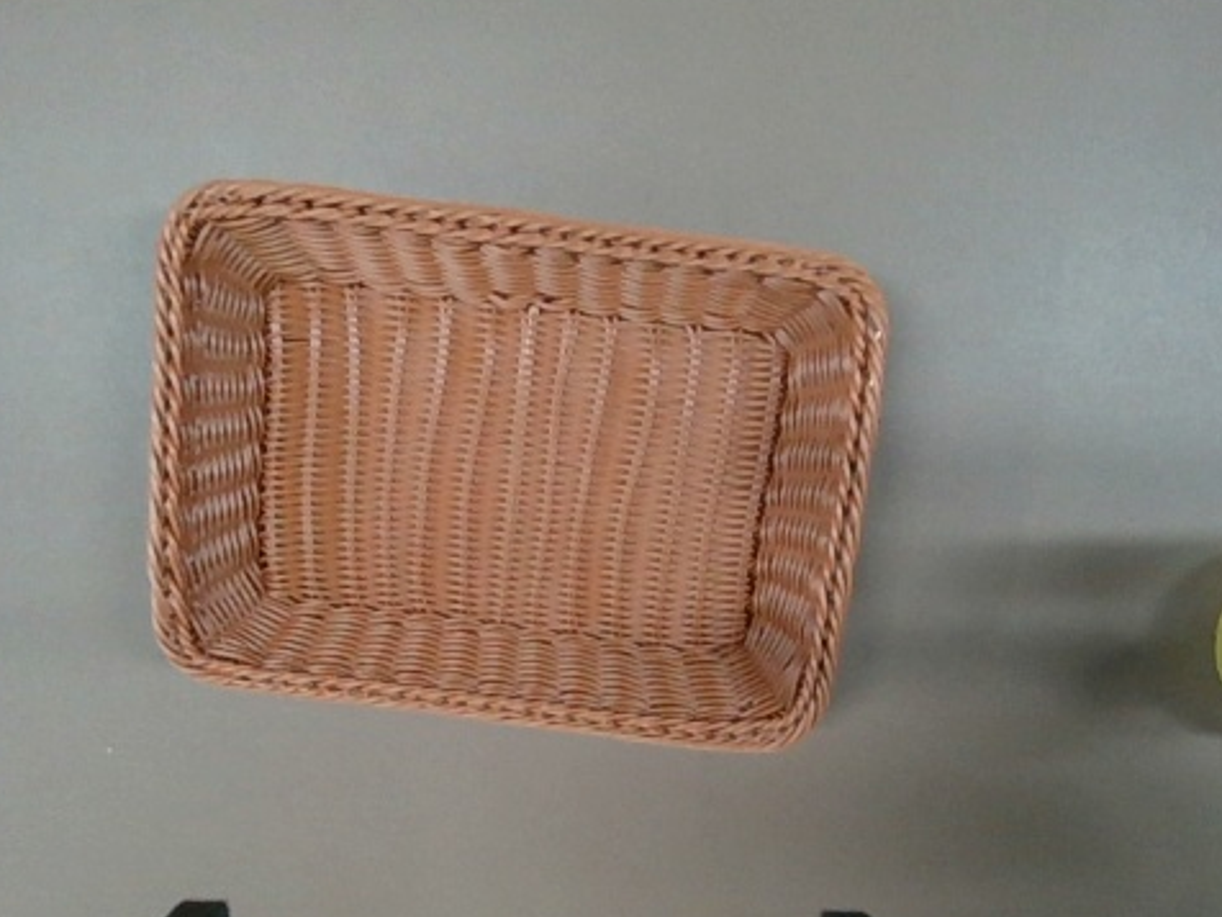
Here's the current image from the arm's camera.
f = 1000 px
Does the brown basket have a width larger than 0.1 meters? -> yep
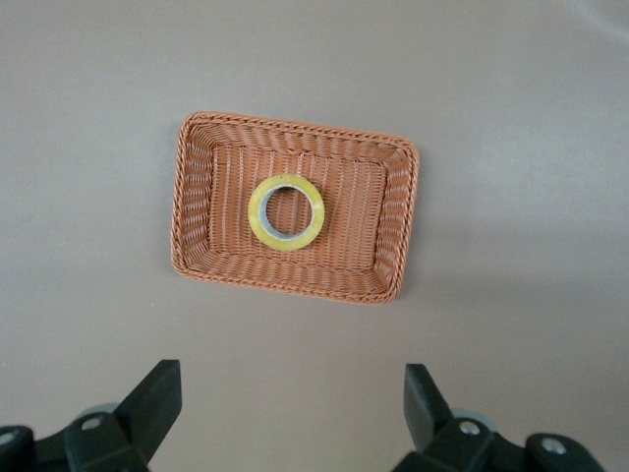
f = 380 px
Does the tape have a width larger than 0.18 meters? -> nope
